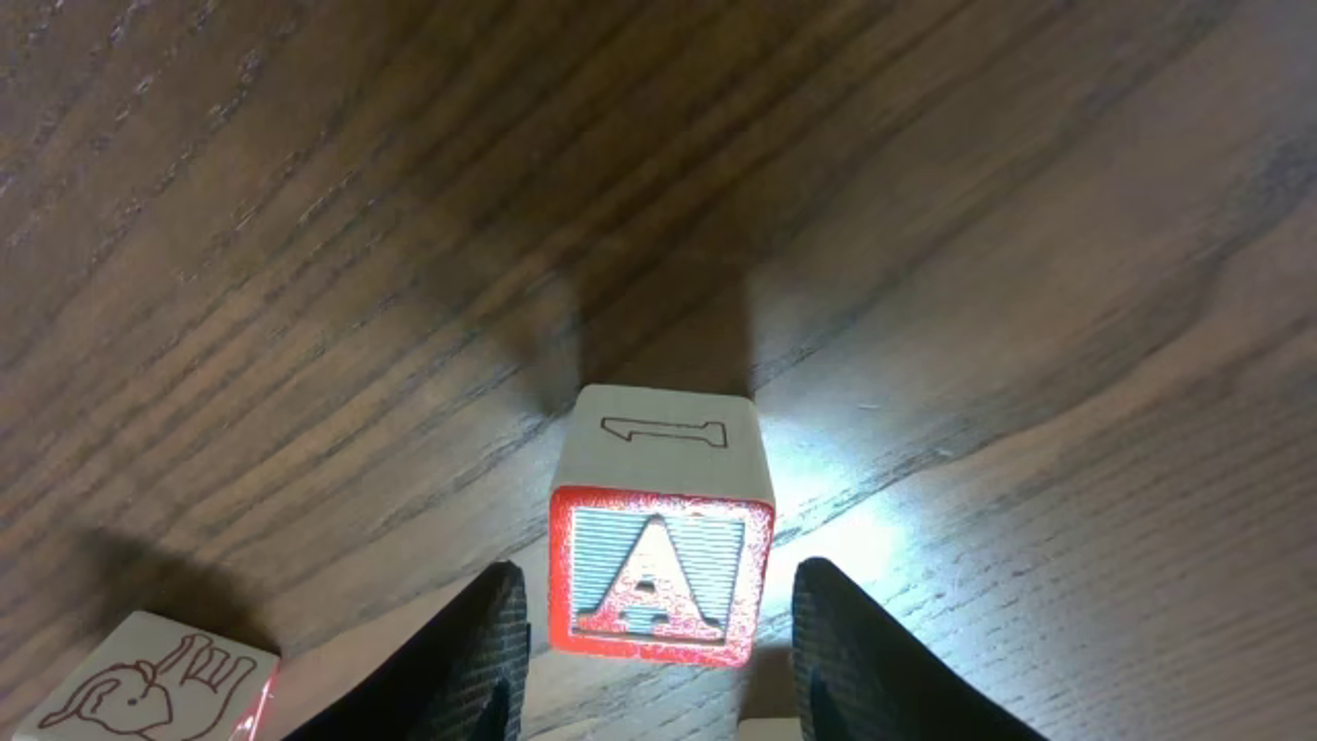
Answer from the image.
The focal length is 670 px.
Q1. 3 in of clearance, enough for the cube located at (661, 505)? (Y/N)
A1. Y.

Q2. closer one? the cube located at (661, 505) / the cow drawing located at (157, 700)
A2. The closer one is the cube.

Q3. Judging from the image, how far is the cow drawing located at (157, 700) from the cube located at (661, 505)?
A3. About 11.0 cm apart.

